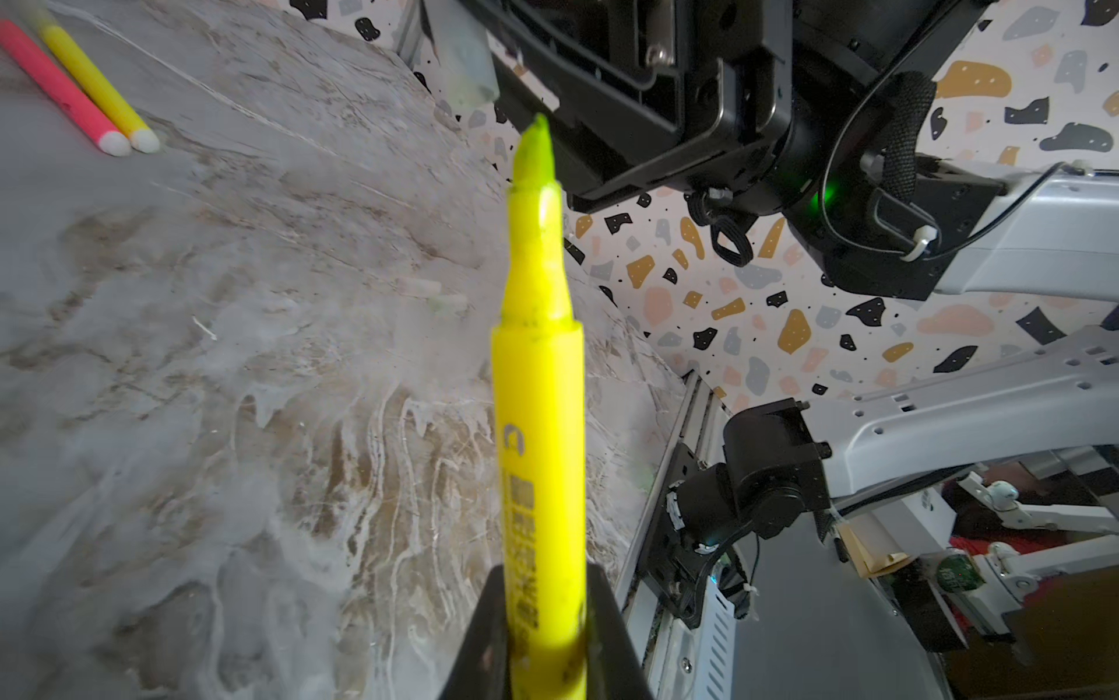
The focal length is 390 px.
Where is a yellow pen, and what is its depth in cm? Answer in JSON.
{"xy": [538, 336], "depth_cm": 5.5}
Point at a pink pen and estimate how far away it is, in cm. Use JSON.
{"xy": [95, 120], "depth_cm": 24.9}
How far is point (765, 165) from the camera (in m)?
0.185
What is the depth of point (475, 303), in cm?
40.8
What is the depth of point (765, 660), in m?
0.378
